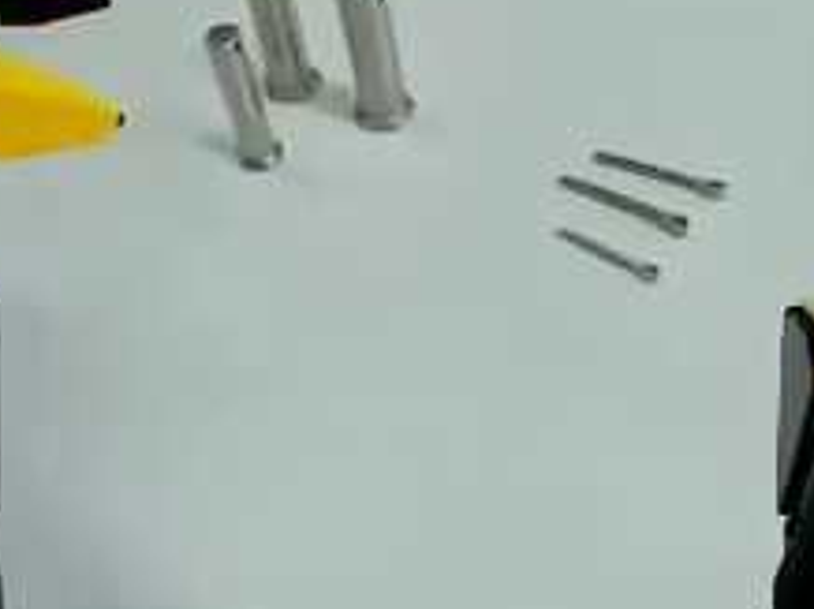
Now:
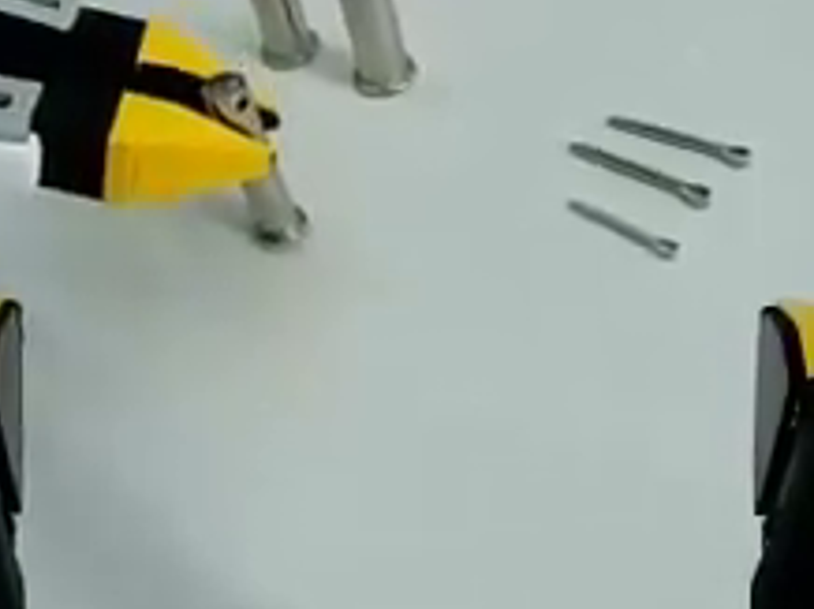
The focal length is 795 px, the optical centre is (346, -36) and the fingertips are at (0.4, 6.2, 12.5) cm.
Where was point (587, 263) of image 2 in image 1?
[575, 294]
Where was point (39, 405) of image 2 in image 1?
[15, 410]
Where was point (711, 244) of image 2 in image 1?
[689, 270]
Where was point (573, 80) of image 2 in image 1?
[561, 113]
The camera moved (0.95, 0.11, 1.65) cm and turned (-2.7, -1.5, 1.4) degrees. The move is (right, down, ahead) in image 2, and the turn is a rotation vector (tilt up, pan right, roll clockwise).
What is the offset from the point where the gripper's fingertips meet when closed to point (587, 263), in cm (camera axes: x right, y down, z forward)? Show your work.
In image 1: (575, 294)
Lens distortion: too large to triangulate
Depth ≈ 21.8 cm
Right of the camera ≈ 7.2 cm
Down from the camera ≈ 8.9 cm
From the fingertips = (right, down, depth) − fingertips = (7.2, 8.9, 21.8) − (0.4, 6.2, 12.5) = (6.8, 2.7, 9.3) cm
Would closing now pinch that exact spot? no
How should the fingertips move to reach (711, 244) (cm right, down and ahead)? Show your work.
In image 1: (689, 270)
Lens distortion: too large to triangulate
Depth ≈ 21.0 cm
Right of the camera ≈ 10.9 cm
Down from the camera ≈ 8.4 cm
From the fingertips = (right, down, depth) − fingertips = (10.9, 8.4, 21.0) − (0.4, 6.2, 12.5) = (10.5, 2.2, 8.5) cm
Would closing now pinch that exact spot? no
